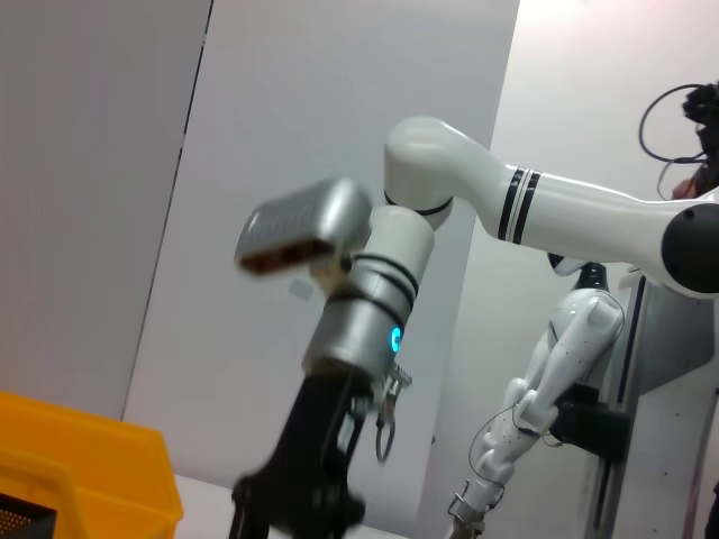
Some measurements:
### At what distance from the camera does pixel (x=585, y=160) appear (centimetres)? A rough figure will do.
around 248 cm

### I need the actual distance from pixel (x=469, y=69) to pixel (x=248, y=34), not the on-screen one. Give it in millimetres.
around 292 mm

